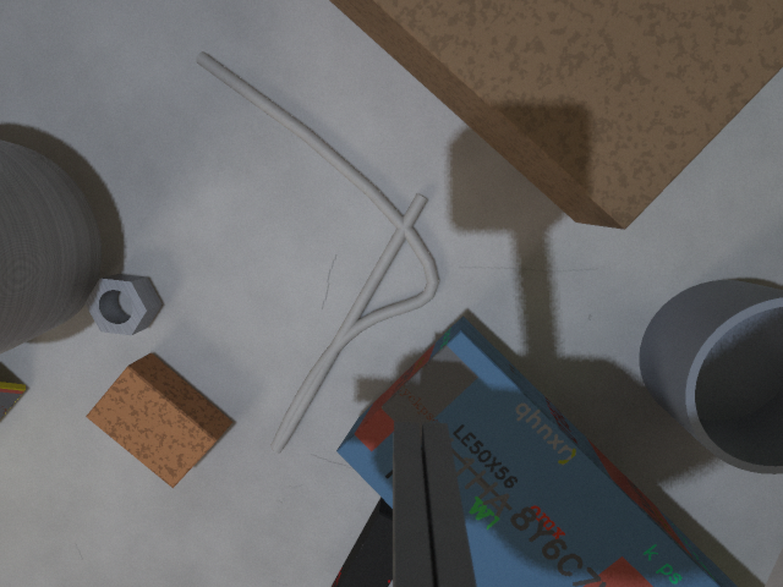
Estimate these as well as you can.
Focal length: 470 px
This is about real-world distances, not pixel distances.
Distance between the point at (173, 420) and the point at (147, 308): 53 mm
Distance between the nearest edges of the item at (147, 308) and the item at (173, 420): 12 mm
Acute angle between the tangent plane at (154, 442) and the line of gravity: 90°
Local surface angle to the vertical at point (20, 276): 2°
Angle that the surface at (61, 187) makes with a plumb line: 6°
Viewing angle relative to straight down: 12°
